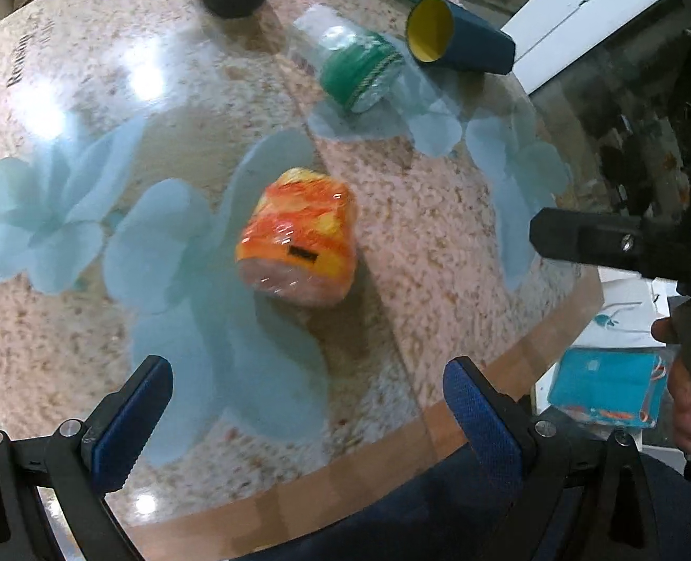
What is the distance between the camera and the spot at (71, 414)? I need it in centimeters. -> Close to 14.9 centimeters.
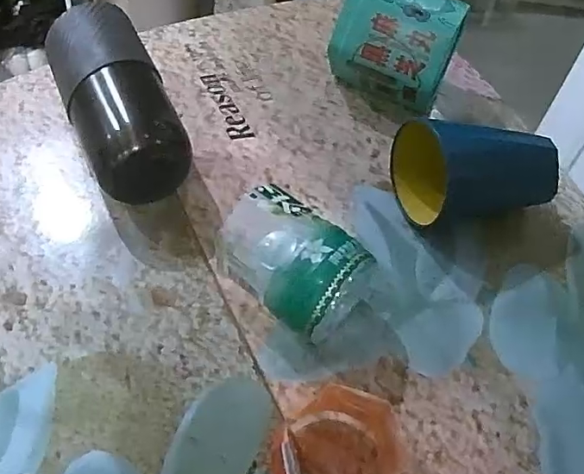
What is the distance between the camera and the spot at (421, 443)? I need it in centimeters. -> Close to 28.7 centimeters.
